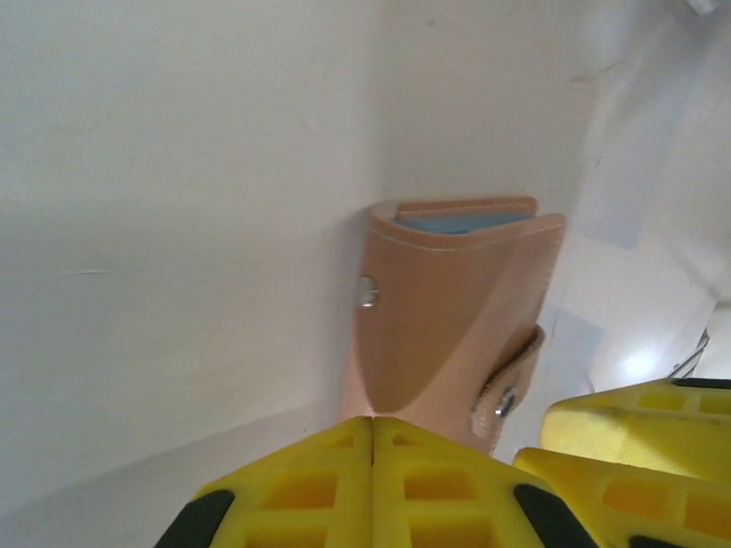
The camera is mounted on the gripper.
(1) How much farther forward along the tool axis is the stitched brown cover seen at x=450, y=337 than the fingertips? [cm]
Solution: 1.6 centimetres
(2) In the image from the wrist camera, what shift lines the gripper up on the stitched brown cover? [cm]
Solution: right 1.7 centimetres; up 1.5 centimetres
